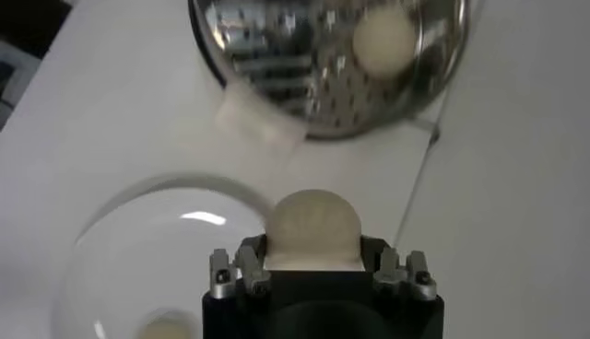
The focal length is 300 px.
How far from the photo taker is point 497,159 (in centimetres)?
62.4

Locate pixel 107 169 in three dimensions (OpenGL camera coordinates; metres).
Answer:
(-0.268, 0.001, -0.421)

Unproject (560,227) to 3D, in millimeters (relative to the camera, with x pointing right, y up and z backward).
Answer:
(583, -127, -665)

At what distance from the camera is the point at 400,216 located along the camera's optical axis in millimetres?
559

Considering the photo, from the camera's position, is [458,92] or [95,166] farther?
[458,92]

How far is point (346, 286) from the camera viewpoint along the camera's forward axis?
0.153m

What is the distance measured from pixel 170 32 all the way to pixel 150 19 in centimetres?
3.1

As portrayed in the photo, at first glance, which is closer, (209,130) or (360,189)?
(209,130)

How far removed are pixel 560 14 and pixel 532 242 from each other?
0.501m

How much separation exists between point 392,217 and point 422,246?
84 mm

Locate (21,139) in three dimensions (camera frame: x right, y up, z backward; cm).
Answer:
(-36.3, 4.1, -39.3)

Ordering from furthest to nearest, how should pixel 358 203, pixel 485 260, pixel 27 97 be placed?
pixel 485 260 → pixel 358 203 → pixel 27 97

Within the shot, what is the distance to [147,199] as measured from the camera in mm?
410

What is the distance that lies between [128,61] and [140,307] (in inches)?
13.93

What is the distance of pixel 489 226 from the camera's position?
2.016 feet

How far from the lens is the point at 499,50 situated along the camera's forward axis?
2.007 ft

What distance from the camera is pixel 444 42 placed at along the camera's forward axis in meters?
0.357

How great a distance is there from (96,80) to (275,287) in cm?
42.6

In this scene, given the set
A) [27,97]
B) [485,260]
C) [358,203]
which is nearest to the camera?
[27,97]

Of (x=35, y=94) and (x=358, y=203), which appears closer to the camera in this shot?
(x=35, y=94)

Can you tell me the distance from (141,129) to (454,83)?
58.0cm

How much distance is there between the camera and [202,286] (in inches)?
17.78

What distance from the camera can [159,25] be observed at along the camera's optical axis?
447mm
